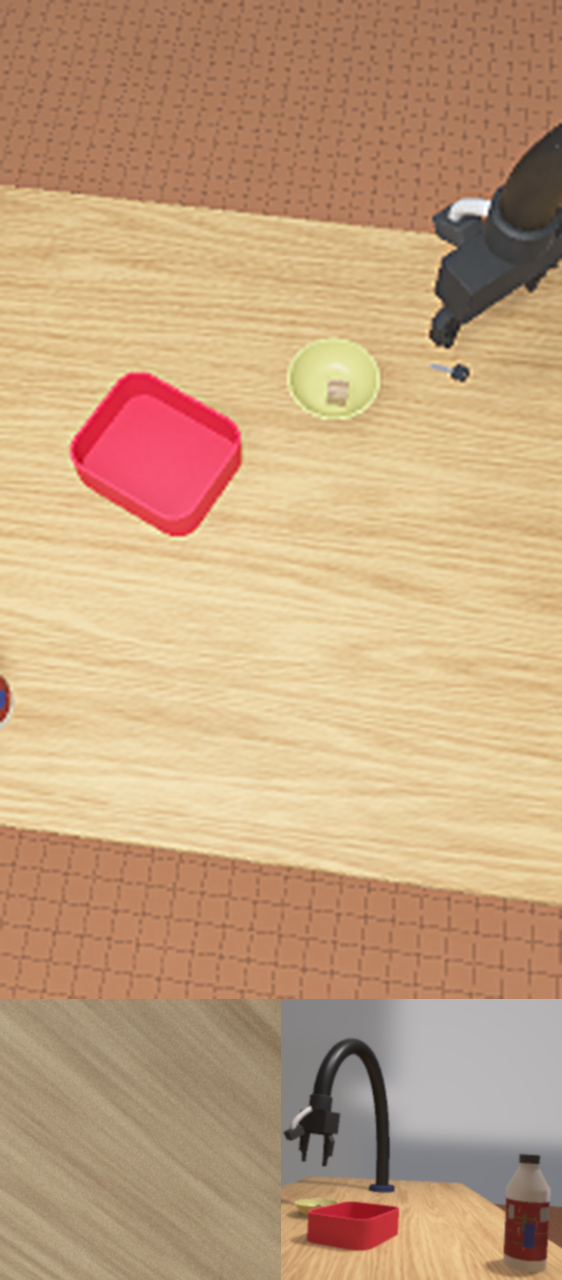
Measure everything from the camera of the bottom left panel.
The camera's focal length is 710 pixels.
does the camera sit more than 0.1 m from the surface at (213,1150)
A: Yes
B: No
A
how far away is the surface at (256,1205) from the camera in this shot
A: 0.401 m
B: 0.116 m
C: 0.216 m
C
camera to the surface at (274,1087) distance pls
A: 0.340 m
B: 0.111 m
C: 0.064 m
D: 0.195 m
D
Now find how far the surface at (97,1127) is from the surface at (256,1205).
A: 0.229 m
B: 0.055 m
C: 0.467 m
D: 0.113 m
B
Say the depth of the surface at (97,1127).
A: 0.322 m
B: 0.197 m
B
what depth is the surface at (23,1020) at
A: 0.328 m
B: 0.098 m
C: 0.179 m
C
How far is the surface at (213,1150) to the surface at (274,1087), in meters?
0.025 m.
